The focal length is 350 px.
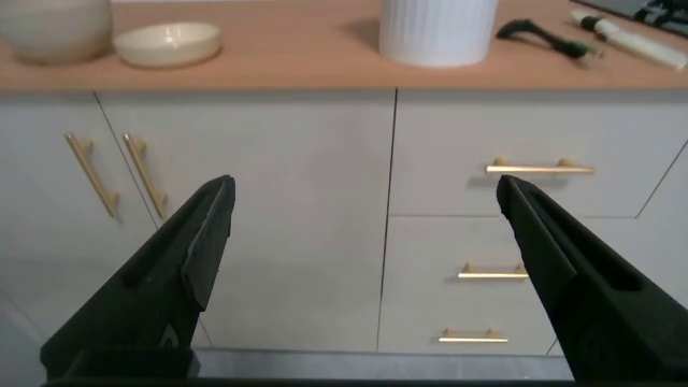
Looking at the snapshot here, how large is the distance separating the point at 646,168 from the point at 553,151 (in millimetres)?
138

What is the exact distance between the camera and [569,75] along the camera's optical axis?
392mm

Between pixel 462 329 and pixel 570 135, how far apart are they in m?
0.463

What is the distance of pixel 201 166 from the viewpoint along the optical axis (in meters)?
0.494

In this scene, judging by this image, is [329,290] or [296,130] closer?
[296,130]

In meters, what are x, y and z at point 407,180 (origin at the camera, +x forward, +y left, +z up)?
(0.493, -0.091, 0.017)

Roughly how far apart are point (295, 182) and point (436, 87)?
23.0 cm

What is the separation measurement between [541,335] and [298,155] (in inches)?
25.66

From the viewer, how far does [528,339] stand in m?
0.748

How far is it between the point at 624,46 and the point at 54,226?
0.903 metres

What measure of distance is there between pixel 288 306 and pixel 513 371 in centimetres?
55.5

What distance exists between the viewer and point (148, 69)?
41.6 centimetres

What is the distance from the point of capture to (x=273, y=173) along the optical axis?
0.495m

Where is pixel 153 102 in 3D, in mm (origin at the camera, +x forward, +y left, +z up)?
(433, 235, 111)

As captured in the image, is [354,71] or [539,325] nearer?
[354,71]

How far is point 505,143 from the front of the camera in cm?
45.3

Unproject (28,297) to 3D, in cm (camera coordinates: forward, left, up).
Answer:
(75.8, 68.6, -22.9)

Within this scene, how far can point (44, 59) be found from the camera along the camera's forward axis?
42.6 centimetres

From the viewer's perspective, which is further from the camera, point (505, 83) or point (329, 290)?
point (329, 290)

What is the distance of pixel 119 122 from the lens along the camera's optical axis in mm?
453

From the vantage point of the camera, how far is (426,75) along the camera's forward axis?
0.387m
